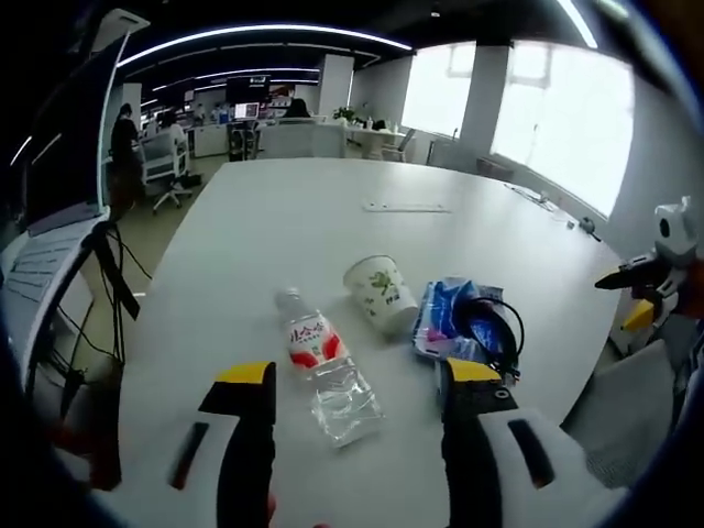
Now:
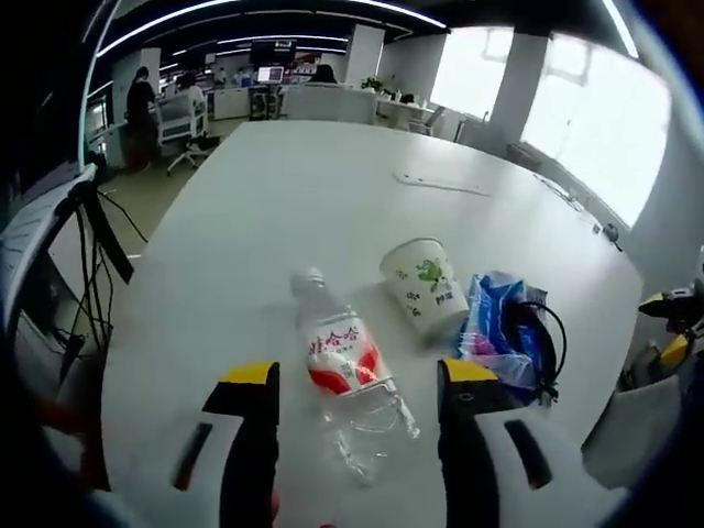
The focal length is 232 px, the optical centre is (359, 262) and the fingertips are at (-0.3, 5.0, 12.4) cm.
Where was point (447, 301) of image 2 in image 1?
[395, 302]
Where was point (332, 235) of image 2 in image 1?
[307, 261]
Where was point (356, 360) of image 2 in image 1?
[323, 343]
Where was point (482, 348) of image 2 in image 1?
[433, 338]
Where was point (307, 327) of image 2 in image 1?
[287, 327]
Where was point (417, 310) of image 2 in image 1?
[373, 311]
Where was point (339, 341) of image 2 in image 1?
[310, 332]
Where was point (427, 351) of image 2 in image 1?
[388, 346]
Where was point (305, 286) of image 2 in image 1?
[285, 300]
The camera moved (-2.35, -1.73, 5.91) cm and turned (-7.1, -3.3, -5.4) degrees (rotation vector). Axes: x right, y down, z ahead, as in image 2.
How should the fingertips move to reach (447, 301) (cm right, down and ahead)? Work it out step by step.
Match in image 1: (395, 302)
Lens distortion: too large to triangulate
Estimated depth ≈ 18.1 cm
Right of the camera ≈ 7.3 cm
Down from the camera ≈ 3.3 cm
Offset = (right, down, depth) − fingertips = (7.3, 3.3, 18.1) − (-0.3, 5.0, 12.4) = (7.6, -1.7, 5.7) cm
Between the fingers? no
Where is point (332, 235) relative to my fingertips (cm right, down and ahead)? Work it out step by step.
Match in image 1: (307, 261)
Lens distortion: too large to triangulate
Estimated depth ≈ 29.9 cm
Right of the camera = (x − centre x) × depth / focal length = (332 − 359) × 29.9 / 232 = -3.5 cm
Down from the camera = (y − centre y) × depth / focal length = (235 − 262) × 29.9 / 232 = -3.5 cm
Offset = (right, down, depth) − fingertips = (-3.5, -3.5, 29.9) − (-0.3, 5.0, 12.4) = (-3.2, -8.5, 17.5) cm
Between the fingers? no
